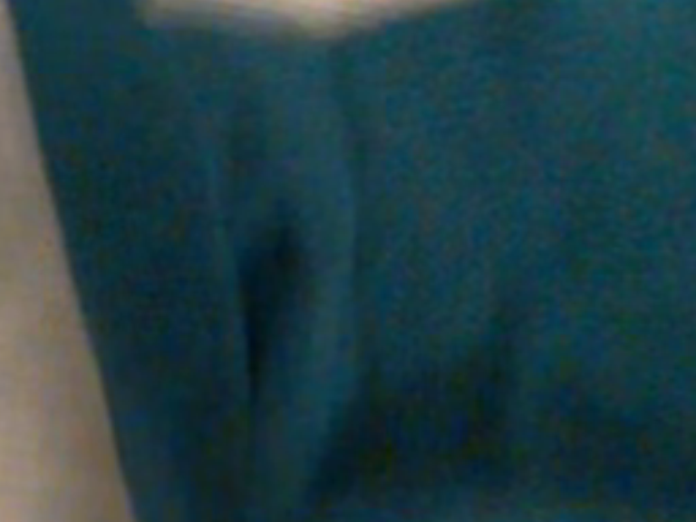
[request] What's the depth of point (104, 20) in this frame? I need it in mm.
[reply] The depth is 177 mm.
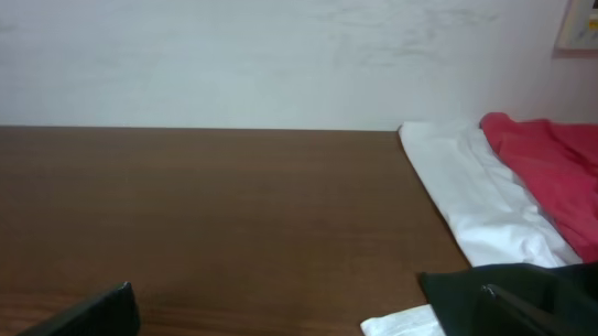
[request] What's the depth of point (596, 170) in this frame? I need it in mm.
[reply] The depth is 450 mm.
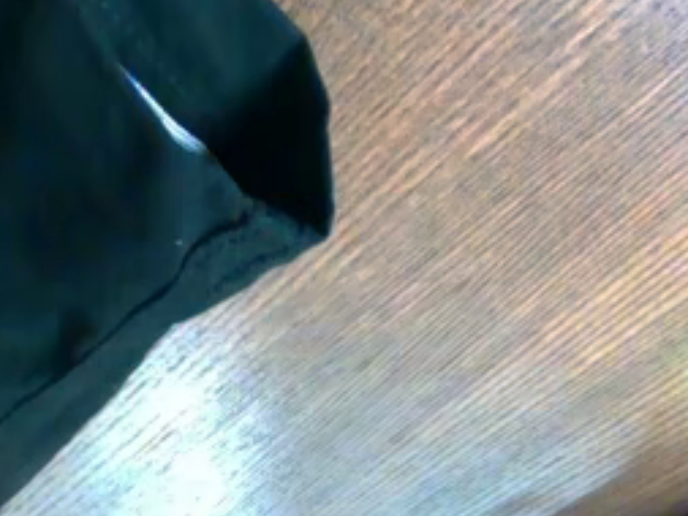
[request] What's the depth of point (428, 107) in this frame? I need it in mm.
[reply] The depth is 170 mm.
